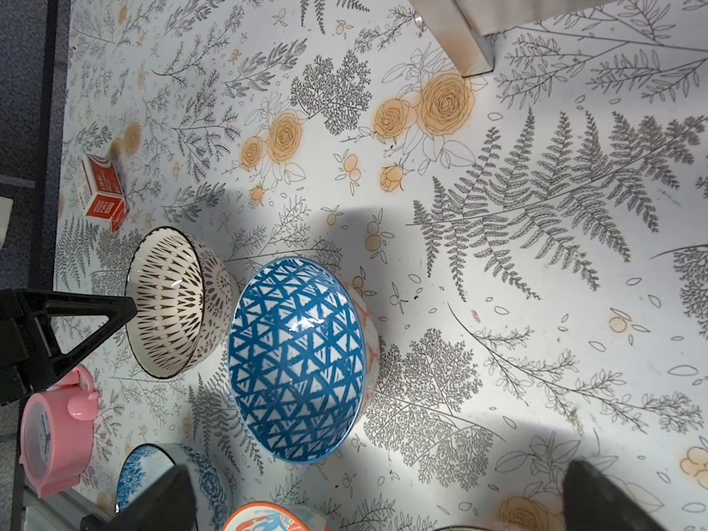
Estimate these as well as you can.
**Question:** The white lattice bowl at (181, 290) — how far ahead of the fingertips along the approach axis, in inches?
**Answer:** 9.9 in.

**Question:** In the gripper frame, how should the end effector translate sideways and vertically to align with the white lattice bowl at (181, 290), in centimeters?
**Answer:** Left: 18.3 cm, down: 9.6 cm.

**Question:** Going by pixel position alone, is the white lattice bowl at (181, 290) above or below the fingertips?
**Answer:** Above.

